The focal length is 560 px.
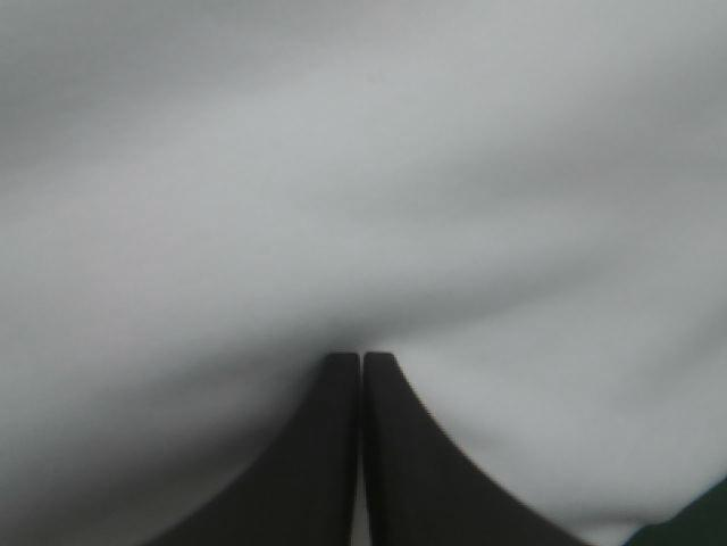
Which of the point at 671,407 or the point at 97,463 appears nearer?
the point at 97,463

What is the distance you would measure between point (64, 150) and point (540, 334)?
0.11 metres

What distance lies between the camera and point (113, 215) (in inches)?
4.09

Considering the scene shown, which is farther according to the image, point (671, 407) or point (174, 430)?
point (671, 407)

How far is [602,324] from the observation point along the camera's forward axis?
0.484 feet

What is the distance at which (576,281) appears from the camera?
0.474ft

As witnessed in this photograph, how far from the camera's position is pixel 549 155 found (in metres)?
0.14

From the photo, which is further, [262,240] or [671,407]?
[671,407]

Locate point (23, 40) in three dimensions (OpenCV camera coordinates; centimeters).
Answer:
(-5.8, -3.6, 9.9)

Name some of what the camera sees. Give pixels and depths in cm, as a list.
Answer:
- T-shirt [364,171]: 12.2 cm

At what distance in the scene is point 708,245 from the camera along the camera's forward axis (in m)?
0.16

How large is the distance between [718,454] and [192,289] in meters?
0.15

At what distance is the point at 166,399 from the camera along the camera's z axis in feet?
0.35

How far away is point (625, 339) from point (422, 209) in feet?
0.23

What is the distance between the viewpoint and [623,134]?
149mm

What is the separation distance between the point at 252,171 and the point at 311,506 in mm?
68

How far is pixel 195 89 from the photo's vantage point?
0.11m

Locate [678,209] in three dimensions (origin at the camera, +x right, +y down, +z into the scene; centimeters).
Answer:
(8.8, -1.0, 15.6)
